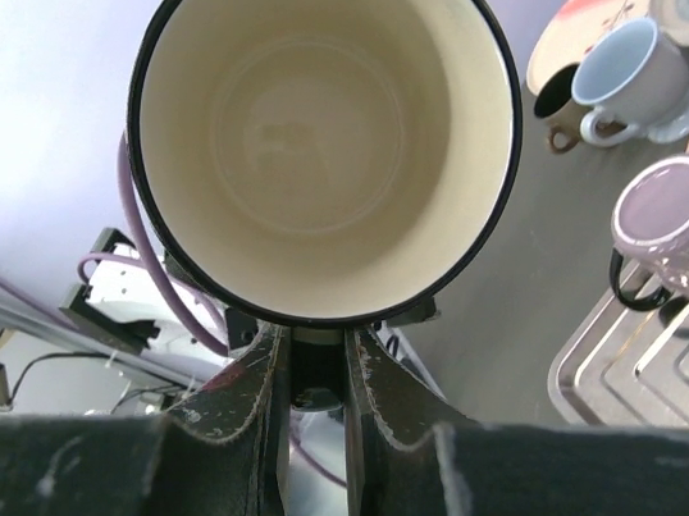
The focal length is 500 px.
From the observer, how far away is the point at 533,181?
0.645m

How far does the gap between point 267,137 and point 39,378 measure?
2.826ft

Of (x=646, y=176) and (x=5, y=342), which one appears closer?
(x=646, y=176)

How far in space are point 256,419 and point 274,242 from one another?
2.82 inches

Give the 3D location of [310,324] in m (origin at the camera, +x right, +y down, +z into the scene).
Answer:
(-0.008, 0.016, 0.124)

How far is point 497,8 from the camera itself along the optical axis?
783mm

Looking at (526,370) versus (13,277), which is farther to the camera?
(13,277)

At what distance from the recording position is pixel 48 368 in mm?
809

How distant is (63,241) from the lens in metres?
0.759

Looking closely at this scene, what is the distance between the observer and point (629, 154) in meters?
0.518

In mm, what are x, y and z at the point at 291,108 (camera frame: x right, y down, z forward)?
(-14, -41, 135)

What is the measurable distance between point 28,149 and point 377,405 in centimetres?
80.4

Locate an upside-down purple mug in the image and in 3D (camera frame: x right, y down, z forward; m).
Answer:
[681,225], at (0.220, -0.021, 0.327)

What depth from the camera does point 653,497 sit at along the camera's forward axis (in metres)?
0.032

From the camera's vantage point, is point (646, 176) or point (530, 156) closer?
point (646, 176)

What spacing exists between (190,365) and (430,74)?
808 mm

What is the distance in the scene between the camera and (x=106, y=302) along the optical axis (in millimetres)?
454

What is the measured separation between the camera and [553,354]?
1.612 feet
